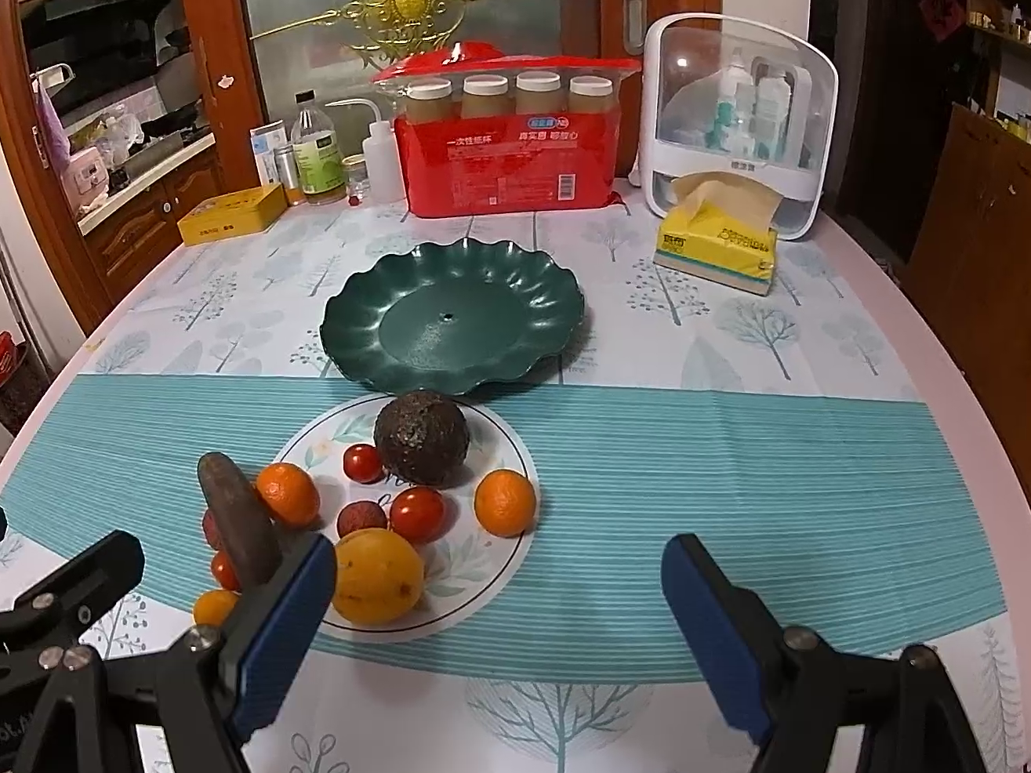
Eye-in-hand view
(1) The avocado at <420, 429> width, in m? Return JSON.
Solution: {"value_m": 0.060}
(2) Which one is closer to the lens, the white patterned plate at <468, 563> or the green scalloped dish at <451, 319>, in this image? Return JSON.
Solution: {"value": "white patterned plate"}
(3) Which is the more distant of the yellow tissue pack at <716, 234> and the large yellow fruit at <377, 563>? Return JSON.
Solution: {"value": "yellow tissue pack"}
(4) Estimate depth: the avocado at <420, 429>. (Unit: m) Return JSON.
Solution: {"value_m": 0.288}
